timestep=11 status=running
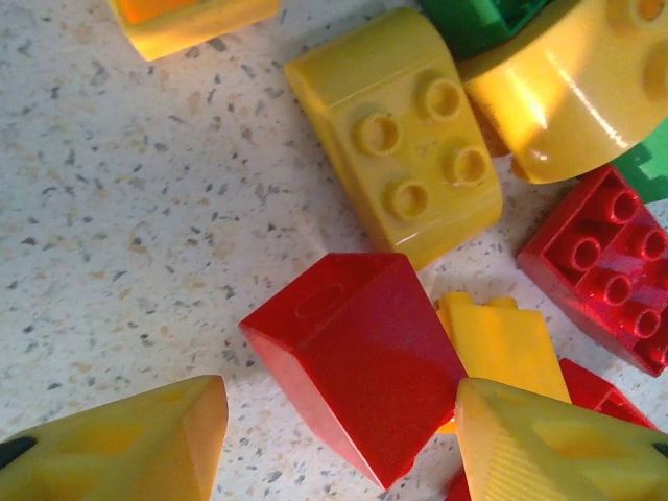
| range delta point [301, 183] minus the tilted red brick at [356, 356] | 0.027 metres |
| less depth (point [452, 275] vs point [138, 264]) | point [138, 264] |
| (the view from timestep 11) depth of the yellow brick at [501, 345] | 0.107 metres |
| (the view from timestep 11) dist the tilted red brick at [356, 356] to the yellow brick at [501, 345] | 0.049 metres |
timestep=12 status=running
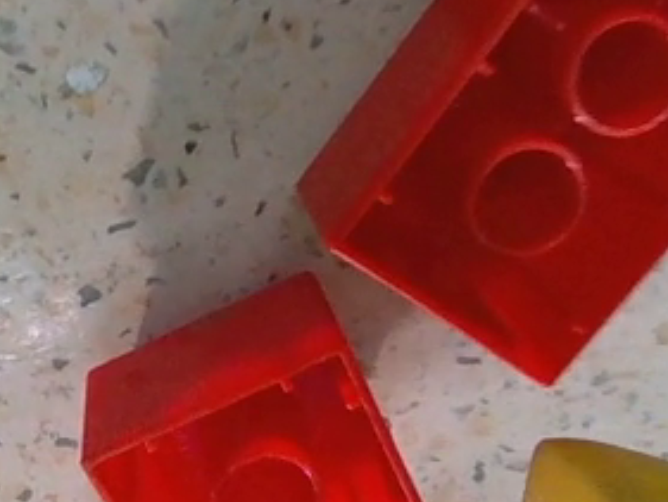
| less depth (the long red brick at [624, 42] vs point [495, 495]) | the long red brick at [624, 42] |
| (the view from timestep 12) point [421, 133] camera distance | 0.094 metres |
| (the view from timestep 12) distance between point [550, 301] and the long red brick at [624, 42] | 0.029 metres |
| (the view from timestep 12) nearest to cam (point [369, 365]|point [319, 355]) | point [319, 355] |
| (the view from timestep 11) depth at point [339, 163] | 0.098 metres |
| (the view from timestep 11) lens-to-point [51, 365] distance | 0.100 metres |
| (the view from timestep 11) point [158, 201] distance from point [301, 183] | 0.035 metres |
